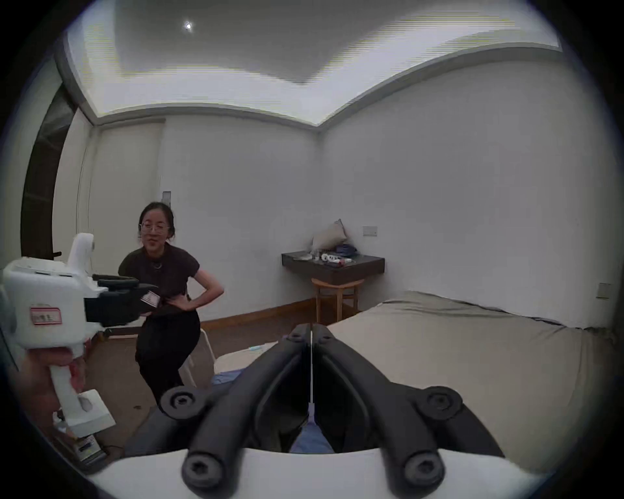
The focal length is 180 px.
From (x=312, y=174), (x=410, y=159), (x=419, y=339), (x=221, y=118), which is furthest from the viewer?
(x=312, y=174)

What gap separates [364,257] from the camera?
1.690 metres

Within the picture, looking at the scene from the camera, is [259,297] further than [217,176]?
Yes

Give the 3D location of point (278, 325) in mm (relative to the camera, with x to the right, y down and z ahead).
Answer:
(-358, 811, 1868)

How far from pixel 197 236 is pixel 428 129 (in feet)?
7.439

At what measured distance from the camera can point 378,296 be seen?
5.610ft

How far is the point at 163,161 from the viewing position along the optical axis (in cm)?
131.5

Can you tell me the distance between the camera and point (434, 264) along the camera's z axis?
1216 millimetres

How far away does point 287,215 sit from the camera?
2063 mm

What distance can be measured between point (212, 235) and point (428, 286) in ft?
6.571

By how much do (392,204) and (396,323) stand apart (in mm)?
1020

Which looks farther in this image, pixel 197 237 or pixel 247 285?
pixel 247 285

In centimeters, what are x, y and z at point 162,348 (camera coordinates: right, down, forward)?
(-70.9, 46.7, 60.4)

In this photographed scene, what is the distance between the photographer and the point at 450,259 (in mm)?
1101

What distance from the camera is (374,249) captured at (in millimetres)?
1710

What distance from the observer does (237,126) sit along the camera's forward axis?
5.463 ft

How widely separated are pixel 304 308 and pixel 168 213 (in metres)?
1.922

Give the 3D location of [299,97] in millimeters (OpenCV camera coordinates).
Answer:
(-137, -1718, 1627)

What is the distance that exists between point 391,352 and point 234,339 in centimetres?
146.4

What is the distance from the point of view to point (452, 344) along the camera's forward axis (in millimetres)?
622

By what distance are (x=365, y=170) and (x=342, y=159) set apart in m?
0.379

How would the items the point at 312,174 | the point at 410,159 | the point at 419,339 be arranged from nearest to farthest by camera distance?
the point at 419,339, the point at 410,159, the point at 312,174

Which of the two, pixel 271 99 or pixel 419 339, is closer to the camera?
pixel 419 339
